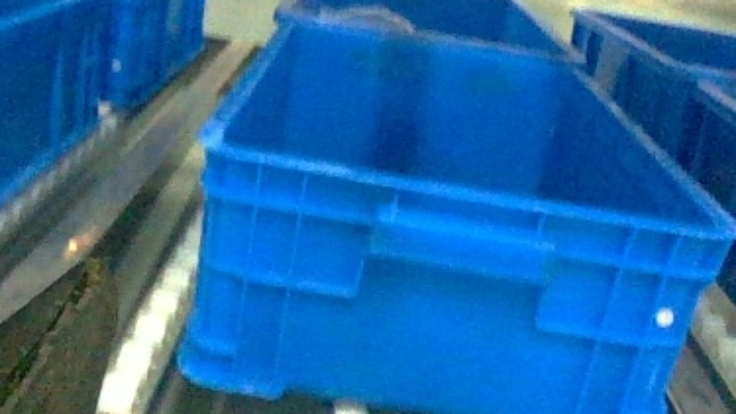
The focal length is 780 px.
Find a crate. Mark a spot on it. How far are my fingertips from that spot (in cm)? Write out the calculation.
Where the fingertips would meet: pixel (409, 291), depth ≈ 10.1 cm
Crate: pixel (448, 234), depth ≈ 42.2 cm
Ahead = object depth - fingertip depth = 42.2 - 10.1 = 32.1 cm
Right of the fingertips ≈ 5.0 cm
Down from the fingertips ≈ 4.2 cm
Straight-line distance = √(ahead² + right² + down²) = √(32.1² + 5.0² + 4.2²) = 32.8 cm
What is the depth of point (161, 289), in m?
0.610
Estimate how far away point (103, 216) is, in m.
0.673
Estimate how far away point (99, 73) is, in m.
0.896
